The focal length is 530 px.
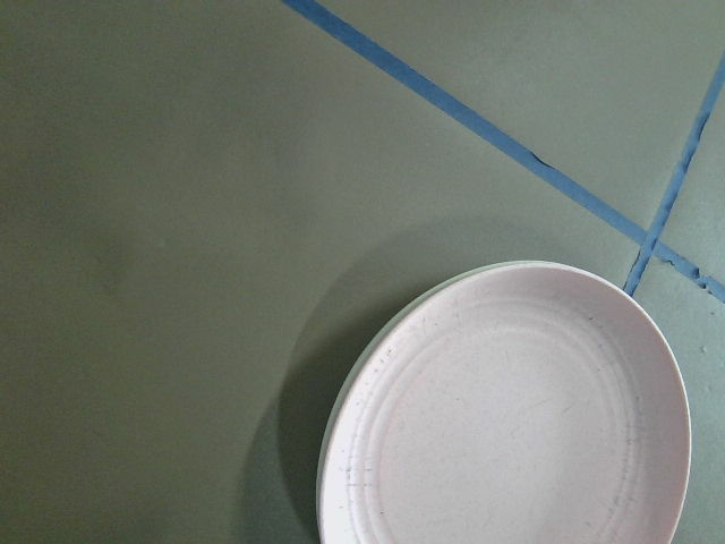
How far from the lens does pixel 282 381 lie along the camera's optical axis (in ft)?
0.877

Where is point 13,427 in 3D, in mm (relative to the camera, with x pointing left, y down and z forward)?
(155, 68, 232)

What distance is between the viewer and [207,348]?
0.256 metres

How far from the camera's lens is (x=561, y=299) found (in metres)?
0.286

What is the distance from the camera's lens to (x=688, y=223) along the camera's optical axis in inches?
13.88

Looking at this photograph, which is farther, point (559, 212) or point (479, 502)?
point (559, 212)

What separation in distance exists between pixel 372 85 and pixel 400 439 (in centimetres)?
18.5

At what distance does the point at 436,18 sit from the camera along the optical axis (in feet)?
0.942

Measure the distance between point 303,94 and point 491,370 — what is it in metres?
0.176

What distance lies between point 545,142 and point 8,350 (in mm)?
300

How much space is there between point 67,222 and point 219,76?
0.098 metres

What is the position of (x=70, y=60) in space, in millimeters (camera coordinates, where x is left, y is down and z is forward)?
(131, -96, 235)

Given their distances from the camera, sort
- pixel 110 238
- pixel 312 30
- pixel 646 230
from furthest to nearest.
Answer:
1. pixel 646 230
2. pixel 312 30
3. pixel 110 238

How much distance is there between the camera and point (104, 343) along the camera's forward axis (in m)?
0.243

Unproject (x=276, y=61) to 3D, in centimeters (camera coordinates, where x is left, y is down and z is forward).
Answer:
(4.3, -10.5, 26.1)

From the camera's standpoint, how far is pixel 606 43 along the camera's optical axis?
0.323 metres

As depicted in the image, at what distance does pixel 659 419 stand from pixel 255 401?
0.238m

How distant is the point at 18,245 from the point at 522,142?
0.266m

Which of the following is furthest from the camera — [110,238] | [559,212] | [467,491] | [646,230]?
[646,230]

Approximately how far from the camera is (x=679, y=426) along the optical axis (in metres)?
0.312

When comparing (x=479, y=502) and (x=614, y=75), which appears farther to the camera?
(x=614, y=75)

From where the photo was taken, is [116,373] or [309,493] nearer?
[116,373]

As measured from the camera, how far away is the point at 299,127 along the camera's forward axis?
0.873 ft
